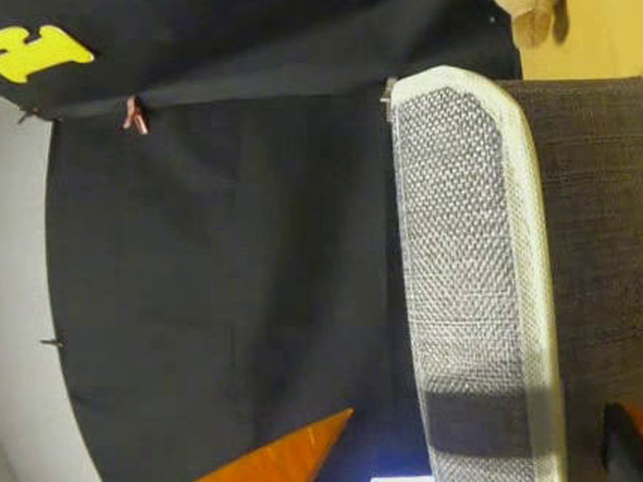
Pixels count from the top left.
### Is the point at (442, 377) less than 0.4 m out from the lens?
Yes

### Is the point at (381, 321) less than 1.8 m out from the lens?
Yes

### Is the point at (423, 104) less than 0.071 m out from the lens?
No

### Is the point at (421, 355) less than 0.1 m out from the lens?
No

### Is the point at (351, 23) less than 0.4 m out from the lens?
No

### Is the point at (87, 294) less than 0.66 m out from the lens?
No

